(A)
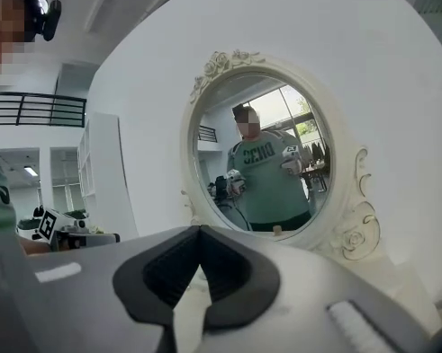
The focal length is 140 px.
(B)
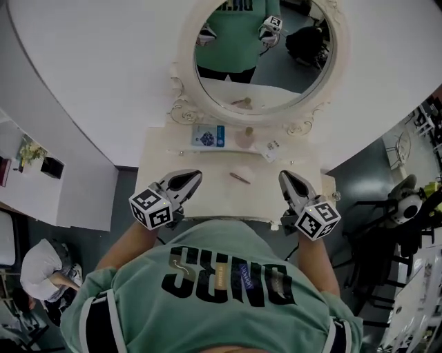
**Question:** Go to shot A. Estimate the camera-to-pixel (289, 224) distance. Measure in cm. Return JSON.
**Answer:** {"value_cm": 40.6}

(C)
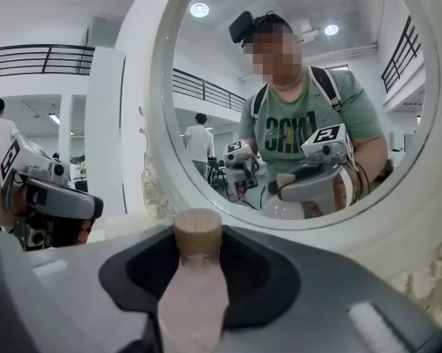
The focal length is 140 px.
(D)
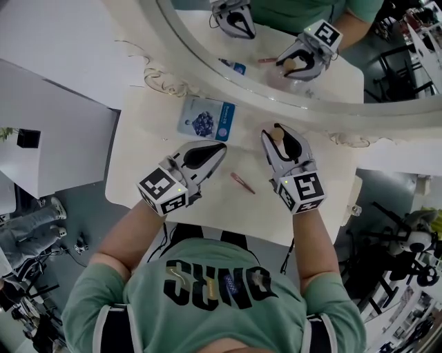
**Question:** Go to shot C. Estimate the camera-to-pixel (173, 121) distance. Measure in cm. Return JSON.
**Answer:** {"value_cm": 28.5}

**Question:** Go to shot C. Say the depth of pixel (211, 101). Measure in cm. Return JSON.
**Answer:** {"value_cm": 387.8}

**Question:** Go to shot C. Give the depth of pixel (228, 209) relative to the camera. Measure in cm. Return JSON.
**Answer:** {"value_cm": 20.7}

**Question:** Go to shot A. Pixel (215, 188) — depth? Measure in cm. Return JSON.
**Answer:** {"value_cm": 52.2}

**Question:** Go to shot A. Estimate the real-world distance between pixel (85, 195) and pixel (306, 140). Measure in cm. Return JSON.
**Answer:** {"value_cm": 177.0}

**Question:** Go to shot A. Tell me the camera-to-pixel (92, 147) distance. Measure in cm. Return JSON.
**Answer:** {"value_cm": 69.7}

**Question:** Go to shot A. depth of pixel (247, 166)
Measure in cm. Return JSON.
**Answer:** {"value_cm": 45.2}

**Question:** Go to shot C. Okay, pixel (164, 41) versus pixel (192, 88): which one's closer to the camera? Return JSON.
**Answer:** {"value": "pixel (164, 41)"}

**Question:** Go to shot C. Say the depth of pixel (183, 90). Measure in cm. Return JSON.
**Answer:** {"value_cm": 306.7}

